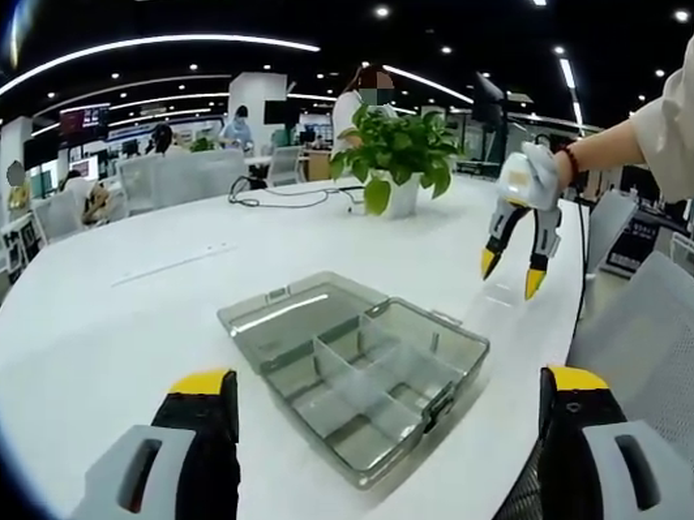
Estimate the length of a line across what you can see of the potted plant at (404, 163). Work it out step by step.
Real size: about 29.9 cm
Opposite edges: (336, 156), (450, 168)
Size in pixels = sqrt((450 - 336)^2 + (168 - 156)^2) = 115 px
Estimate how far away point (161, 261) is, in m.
0.411
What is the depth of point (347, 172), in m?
0.697
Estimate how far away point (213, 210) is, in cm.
76.1
